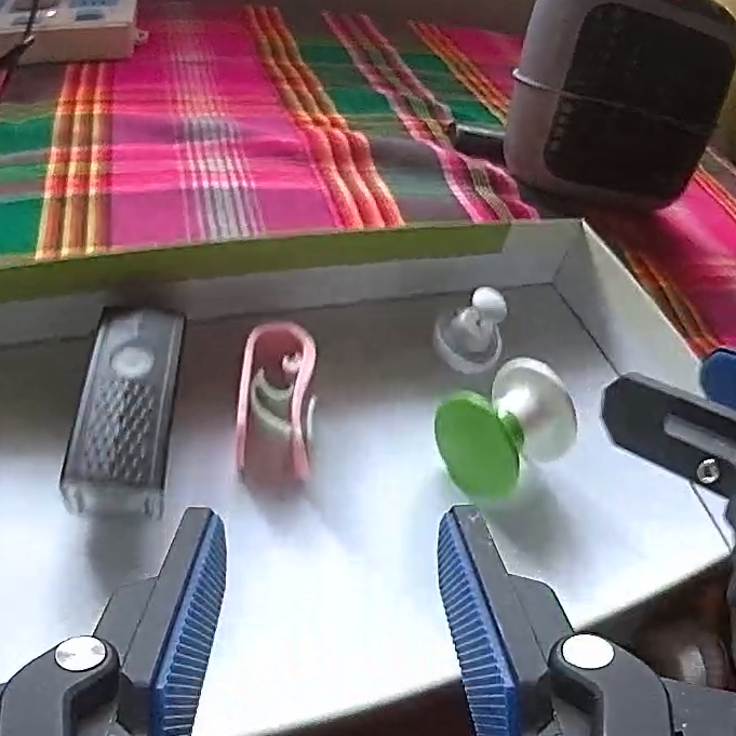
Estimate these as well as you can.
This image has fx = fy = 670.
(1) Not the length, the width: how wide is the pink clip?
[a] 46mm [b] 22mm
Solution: b
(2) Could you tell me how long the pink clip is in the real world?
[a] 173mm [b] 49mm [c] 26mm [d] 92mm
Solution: b
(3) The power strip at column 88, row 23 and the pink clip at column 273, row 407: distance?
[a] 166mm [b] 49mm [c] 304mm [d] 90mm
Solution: c
